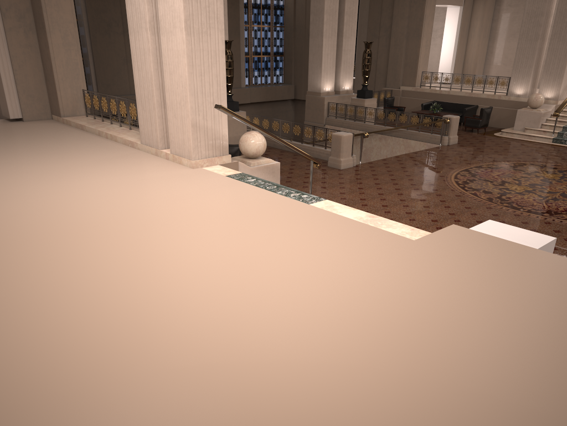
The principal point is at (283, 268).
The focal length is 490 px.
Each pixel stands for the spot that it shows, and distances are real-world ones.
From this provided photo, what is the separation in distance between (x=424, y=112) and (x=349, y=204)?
35.1ft

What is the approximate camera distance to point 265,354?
3219mm

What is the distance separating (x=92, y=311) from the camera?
3.69 m

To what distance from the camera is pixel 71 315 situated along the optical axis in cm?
363

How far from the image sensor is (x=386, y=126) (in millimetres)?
17856

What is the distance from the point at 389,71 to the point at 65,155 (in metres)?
16.2

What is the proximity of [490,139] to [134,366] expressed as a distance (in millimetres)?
15478

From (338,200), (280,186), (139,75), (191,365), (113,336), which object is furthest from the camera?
(338,200)

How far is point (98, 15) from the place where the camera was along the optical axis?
1811cm

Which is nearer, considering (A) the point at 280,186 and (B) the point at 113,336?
(B) the point at 113,336

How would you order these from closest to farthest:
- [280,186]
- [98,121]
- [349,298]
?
[349,298] < [280,186] < [98,121]

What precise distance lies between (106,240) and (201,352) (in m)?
2.31

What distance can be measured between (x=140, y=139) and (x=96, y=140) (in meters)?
1.52

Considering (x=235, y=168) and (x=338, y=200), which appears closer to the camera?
(x=235, y=168)

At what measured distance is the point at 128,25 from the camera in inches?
315

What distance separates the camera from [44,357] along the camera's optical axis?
3155mm

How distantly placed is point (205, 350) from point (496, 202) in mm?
8137

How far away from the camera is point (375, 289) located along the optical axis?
4.08m

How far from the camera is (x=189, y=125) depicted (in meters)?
7.48

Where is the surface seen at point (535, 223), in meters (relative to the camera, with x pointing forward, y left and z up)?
(8.47, -4.38, 0.79)

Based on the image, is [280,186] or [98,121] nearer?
[280,186]

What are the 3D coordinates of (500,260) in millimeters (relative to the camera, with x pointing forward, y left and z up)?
(4649, -2071, 83)

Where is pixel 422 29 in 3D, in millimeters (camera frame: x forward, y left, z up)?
(19346, -5501, 9478)
